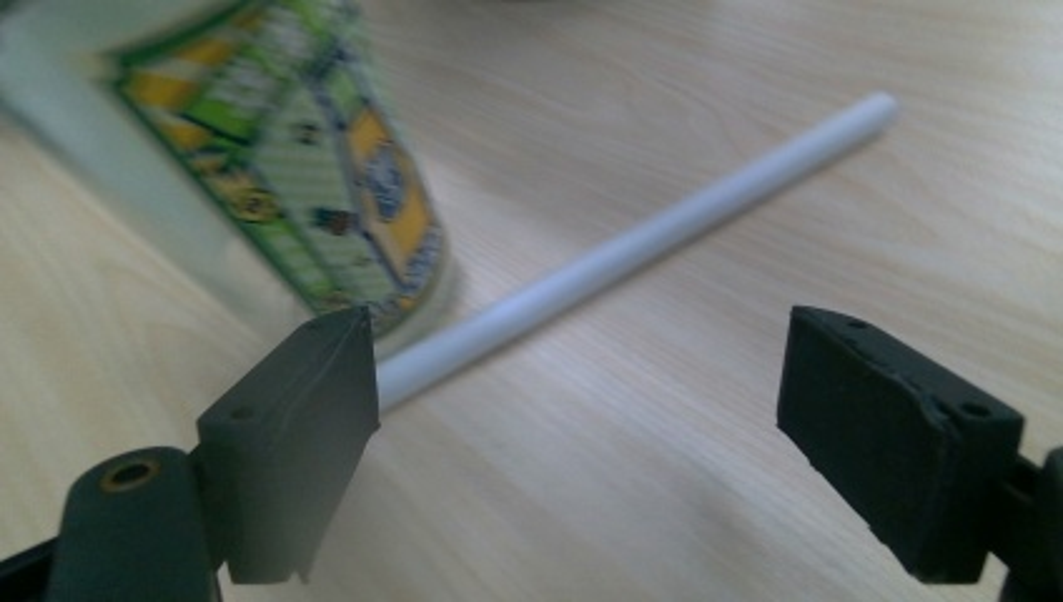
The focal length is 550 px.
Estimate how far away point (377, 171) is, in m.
0.132
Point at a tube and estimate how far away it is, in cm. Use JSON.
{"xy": [653, 232], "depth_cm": 17.9}
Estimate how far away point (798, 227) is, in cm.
17.5
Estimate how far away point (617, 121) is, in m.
0.210
